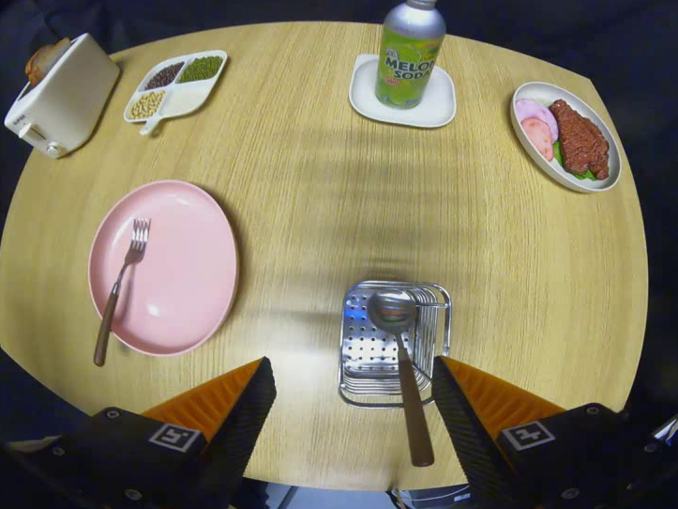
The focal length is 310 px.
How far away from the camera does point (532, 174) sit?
12.43 inches

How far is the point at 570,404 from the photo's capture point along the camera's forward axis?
0.248m

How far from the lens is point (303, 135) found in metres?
0.334

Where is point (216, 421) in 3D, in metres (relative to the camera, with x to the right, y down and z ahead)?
(-0.044, 0.067, 0.086)

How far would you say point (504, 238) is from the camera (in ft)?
0.991

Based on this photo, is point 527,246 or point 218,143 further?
point 218,143

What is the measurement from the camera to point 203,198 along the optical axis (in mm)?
299

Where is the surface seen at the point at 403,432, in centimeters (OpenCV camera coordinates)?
(6.3, 21.1, 26.1)

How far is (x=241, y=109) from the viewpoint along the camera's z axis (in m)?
0.345

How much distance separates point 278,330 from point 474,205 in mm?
257

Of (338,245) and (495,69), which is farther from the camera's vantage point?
(495,69)

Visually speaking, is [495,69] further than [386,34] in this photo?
Yes

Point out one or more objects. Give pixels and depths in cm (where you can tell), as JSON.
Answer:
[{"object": "wire holder", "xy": [385, 346]}, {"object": "coaster", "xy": [414, 116], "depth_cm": 32.9}, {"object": "food plate", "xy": [565, 137], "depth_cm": 29.7}, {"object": "wooden table", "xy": [310, 173], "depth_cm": 32.5}, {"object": "toaster", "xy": [60, 95]}, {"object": "pink plate", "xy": [163, 266], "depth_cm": 30.3}]

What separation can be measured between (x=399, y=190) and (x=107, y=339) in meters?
0.370

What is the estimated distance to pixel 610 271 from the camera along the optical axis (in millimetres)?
286

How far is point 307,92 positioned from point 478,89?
24.2cm

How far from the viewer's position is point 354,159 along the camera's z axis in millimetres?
327

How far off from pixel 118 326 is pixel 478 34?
31.24 inches
